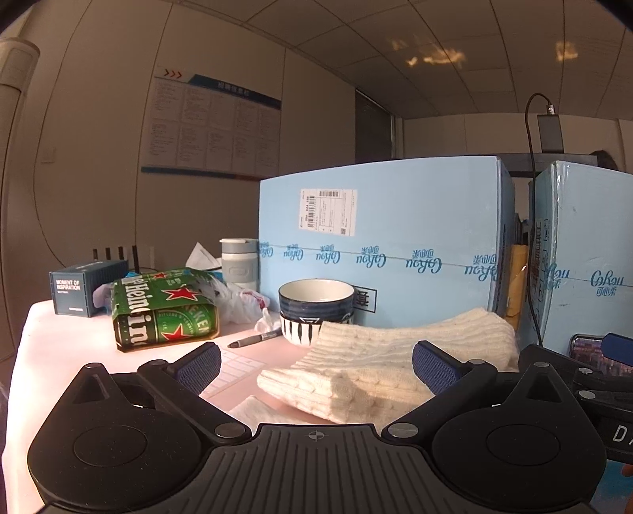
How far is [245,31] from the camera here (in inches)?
71.13

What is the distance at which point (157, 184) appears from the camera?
1587 mm

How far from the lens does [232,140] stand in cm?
194.5

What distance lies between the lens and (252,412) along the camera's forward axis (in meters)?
0.215

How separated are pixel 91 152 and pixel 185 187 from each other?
2.258ft

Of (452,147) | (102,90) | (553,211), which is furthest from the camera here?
(452,147)

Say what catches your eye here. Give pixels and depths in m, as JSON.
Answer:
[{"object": "pale worktop", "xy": [71, 336], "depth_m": 0.363}, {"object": "sweater stand stacked bowls", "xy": [315, 312], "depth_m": 0.388}, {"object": "light blue carton", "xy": [396, 237], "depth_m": 0.397}, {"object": "green beer pack", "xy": [166, 312], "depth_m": 0.383}, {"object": "pen", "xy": [255, 339], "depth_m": 0.430}]

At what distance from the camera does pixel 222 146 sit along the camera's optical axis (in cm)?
189.8

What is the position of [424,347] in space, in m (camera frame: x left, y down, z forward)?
(-0.048, 0.034, 0.124)

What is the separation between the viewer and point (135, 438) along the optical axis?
0.050 metres

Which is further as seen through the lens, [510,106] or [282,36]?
[510,106]

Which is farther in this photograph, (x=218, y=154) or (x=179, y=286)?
(x=218, y=154)

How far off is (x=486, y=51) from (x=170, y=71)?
2618mm

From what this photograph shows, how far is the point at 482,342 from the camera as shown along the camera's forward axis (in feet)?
0.837

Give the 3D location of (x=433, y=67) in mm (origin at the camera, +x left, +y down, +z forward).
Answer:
(-1164, -2077, 2294)

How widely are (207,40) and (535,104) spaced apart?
11.840 ft

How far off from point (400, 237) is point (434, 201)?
6.9 centimetres

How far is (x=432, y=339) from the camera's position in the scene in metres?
0.312
